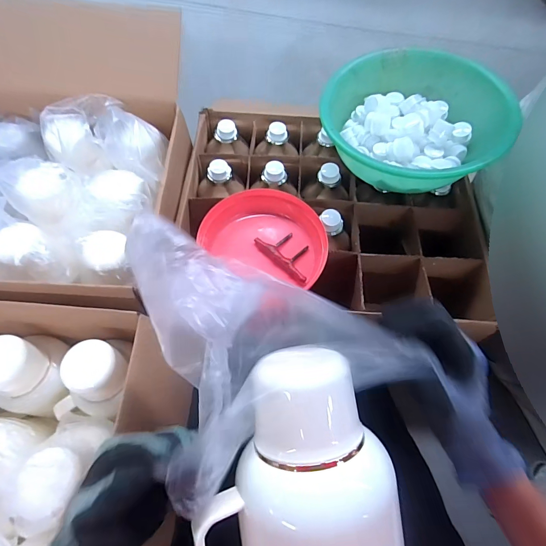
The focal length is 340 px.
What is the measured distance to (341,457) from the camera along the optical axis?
262 mm

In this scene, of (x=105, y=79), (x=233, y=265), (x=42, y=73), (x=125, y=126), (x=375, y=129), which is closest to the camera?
(x=233, y=265)

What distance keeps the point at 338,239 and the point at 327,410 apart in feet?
1.695

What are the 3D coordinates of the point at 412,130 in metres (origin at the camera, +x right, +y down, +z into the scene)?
(0.281, -0.287, 0.690)

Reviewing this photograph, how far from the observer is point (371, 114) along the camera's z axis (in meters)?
0.699

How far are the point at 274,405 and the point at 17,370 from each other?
458mm

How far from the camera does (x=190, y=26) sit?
1.379 m

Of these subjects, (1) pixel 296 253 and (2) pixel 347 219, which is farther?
(2) pixel 347 219

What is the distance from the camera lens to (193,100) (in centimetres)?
140.1

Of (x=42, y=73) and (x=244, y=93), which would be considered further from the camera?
(x=244, y=93)

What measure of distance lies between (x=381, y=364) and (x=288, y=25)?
1.697m

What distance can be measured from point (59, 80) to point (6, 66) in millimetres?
135

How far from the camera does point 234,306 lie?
10.48 inches

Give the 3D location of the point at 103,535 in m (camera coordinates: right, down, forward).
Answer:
(-0.118, 0.182, 0.238)

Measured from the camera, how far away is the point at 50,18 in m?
0.994

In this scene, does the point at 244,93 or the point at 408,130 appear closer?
the point at 408,130

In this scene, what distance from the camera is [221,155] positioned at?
79.4 cm

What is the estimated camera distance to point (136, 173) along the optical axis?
0.632 meters

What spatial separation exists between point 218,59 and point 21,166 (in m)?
1.124

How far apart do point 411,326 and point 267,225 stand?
0.403 metres

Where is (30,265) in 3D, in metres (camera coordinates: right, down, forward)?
(-0.391, -0.012, 0.552)

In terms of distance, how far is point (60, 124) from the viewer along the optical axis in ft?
2.083

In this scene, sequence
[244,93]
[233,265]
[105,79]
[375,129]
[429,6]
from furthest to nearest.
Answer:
1. [429,6]
2. [244,93]
3. [105,79]
4. [375,129]
5. [233,265]
